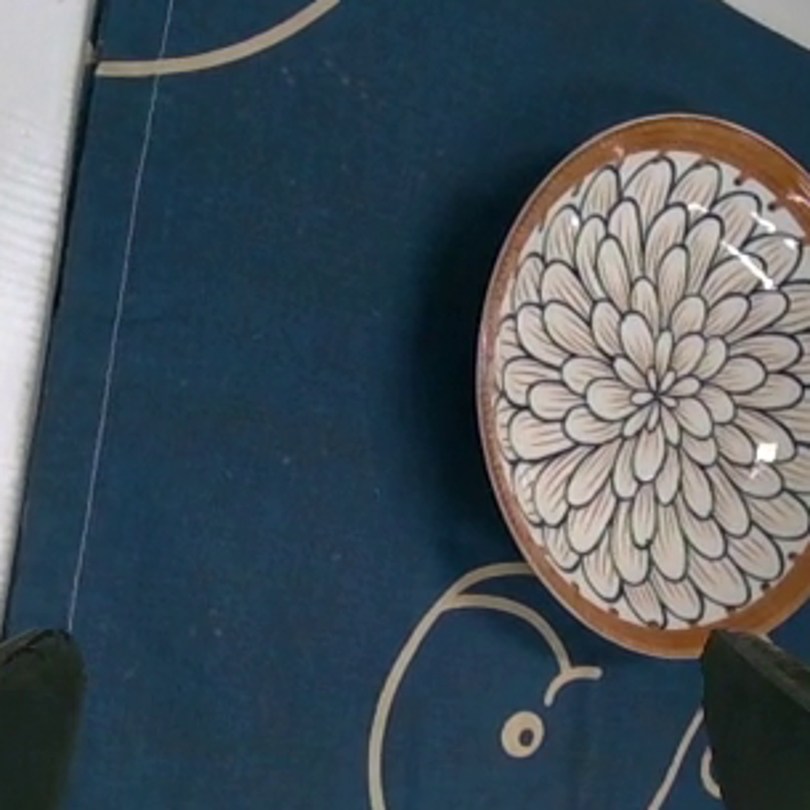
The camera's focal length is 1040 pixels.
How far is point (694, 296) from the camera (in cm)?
42.8
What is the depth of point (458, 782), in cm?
39.6
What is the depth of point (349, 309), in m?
0.361
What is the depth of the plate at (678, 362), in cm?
39.4
